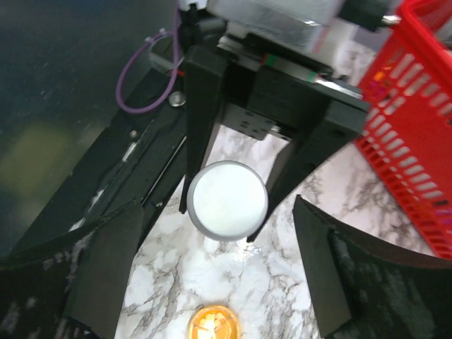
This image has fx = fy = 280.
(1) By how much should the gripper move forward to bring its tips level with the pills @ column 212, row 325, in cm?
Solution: 0.6 cm
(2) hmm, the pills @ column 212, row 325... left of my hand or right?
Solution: Left
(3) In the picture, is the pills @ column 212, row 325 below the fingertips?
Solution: Yes
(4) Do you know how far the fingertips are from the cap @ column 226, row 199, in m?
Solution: 0.008 m
